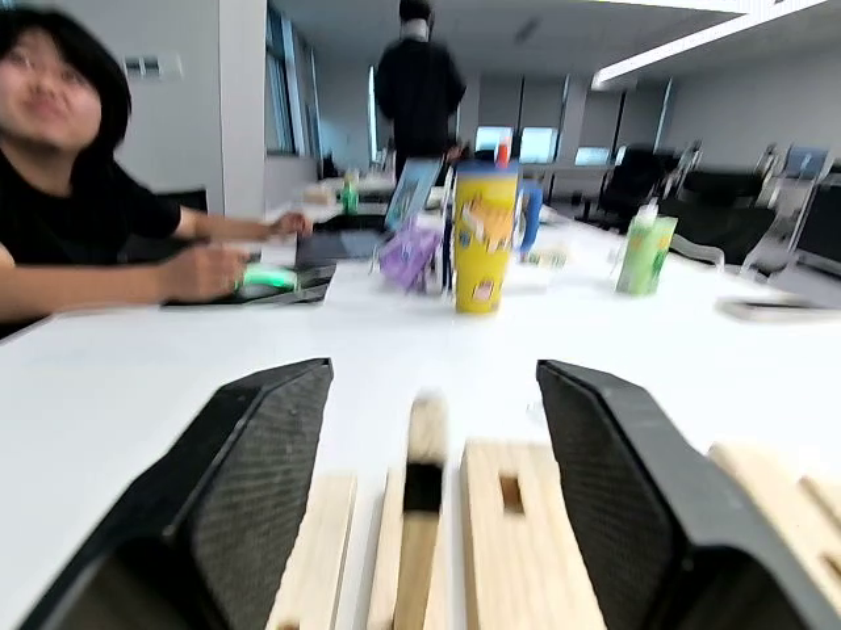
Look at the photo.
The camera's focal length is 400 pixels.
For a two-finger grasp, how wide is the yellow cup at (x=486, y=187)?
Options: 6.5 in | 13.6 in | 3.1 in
3.1 in
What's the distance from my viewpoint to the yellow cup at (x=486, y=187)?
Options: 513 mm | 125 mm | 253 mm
513 mm
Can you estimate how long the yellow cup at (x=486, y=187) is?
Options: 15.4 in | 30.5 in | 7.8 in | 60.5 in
7.8 in
